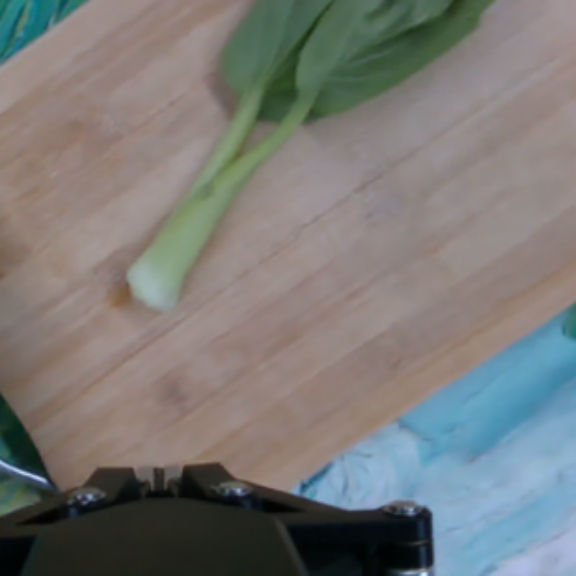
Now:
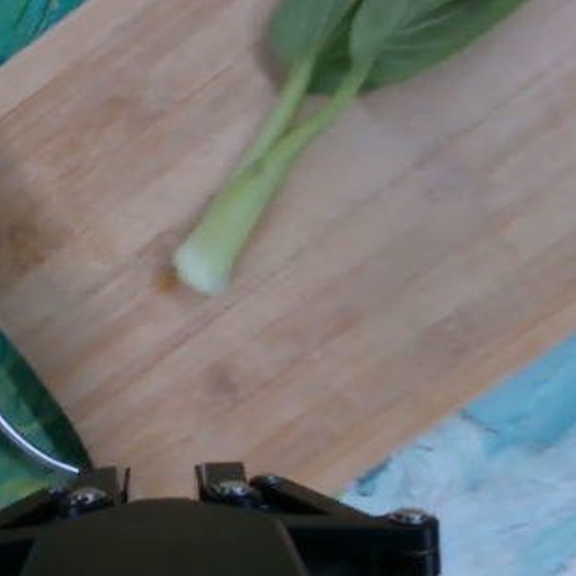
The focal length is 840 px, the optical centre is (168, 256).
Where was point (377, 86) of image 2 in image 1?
[322, 115]
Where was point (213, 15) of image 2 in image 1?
[167, 45]
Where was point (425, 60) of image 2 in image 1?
[365, 91]
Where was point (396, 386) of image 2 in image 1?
[337, 398]
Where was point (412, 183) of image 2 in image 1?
[354, 206]
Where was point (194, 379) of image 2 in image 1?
[147, 390]
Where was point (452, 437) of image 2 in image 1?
[389, 444]
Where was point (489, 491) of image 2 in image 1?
[427, 499]
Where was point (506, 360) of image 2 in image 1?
[441, 375]
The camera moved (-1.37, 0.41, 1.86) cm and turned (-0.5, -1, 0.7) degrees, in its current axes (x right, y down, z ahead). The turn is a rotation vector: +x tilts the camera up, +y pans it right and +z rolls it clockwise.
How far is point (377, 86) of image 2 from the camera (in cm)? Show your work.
Same point in image 1: (322, 115)
Lens distortion: small
Corrected for the turn = (322, 115) rotated by (0.5, 1, -0.7) degrees = (336, 105)
Disparity in x = 336 − 377 = -41 px
Pixels from centre = 336 − 168 = 168 px
Depth = (focal length × move right − pixels from centre × move ahead) / disparity = (840 × (-1.37) − 168 × 1.86) / (-41) = (-1150.8 − 312.48) / (-41) = -1463.28 / (-41) = 35.7 cm
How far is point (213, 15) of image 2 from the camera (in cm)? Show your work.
Same point in image 1: (167, 45)
Lens distortion: small
Corrected for the turn = (167, 45) rotated by (0.5, 1, -0.7) degrees = (179, 37)
Disparity in x = 179 − 213 = -34 px
Pixels from centre = 179 − 168 = 11 px
Depth = (focal length × move right − pixels from centre × move ahead) / disparity = (840 × (-1.37) − 11 × 1.86) / (-34) = (-1150.8 − 20.46) / (-34) = -1171.26 / (-34) = 34.4 cm
